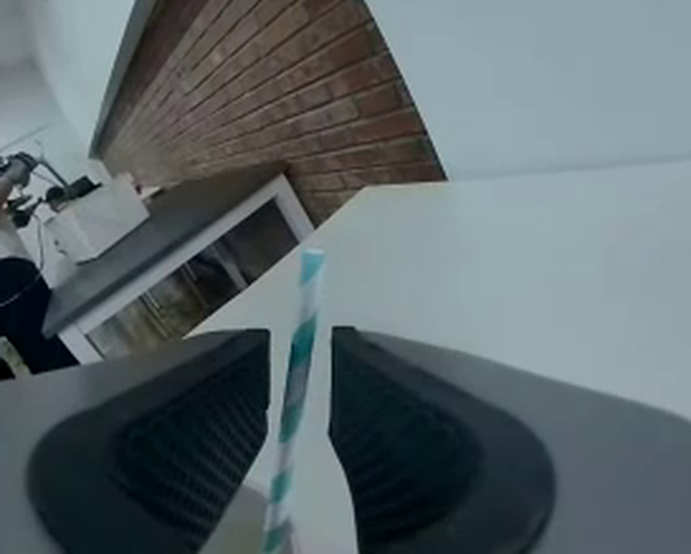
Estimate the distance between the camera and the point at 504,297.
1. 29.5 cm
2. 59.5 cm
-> 1. 29.5 cm
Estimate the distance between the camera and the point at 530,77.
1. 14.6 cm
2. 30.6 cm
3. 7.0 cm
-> 2. 30.6 cm
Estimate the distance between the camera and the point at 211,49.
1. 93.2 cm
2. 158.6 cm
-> 1. 93.2 cm
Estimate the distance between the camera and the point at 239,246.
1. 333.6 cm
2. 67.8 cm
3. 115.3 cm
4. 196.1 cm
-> 4. 196.1 cm
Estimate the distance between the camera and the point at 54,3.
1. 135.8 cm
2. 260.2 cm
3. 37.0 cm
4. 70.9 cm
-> 1. 135.8 cm
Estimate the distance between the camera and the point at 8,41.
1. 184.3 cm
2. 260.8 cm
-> 2. 260.8 cm
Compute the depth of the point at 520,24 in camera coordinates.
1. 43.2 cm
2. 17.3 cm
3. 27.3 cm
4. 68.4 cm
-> 3. 27.3 cm
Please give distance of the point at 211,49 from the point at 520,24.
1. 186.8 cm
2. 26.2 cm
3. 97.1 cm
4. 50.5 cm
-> 3. 97.1 cm
